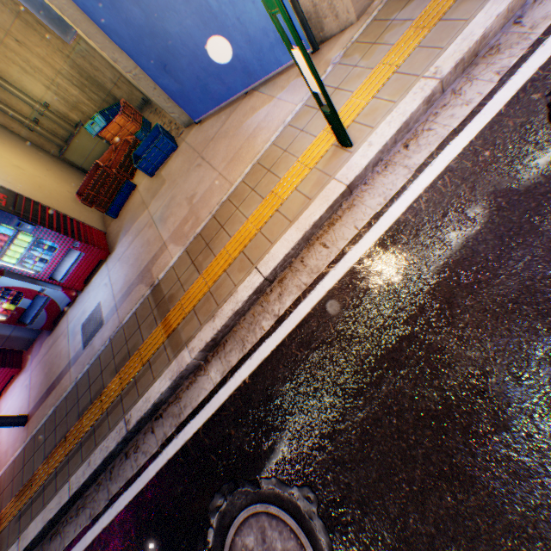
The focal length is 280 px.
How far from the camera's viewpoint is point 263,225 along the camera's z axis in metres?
3.54

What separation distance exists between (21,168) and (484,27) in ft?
27.1

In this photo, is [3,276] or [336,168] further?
[3,276]

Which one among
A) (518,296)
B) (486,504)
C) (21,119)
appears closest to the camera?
(486,504)

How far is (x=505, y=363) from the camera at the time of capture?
195 cm

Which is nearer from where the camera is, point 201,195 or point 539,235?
point 539,235

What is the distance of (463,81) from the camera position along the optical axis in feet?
9.45

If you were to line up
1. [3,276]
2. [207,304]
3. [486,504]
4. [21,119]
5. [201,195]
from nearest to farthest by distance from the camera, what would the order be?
[486,504] < [207,304] < [201,195] < [3,276] < [21,119]

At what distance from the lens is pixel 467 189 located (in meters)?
2.50

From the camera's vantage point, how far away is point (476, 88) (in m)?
2.78

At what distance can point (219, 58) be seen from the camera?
435 cm

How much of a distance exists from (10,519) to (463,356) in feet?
23.2

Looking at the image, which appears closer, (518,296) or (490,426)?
(490,426)

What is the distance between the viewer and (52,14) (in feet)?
17.2

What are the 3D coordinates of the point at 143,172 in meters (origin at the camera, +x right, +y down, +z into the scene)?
(-2.86, -2.23, 5.96)

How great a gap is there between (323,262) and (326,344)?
0.91 meters

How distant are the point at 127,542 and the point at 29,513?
7.60 feet

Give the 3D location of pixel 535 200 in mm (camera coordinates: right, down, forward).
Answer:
(2065, -599, 2191)

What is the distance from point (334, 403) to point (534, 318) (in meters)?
1.65

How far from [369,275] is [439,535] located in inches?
77.6

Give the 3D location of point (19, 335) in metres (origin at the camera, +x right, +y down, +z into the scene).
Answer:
(-5.91, 1.38, 6.36)

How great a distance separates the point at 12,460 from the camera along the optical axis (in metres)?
5.18

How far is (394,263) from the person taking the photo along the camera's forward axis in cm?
264
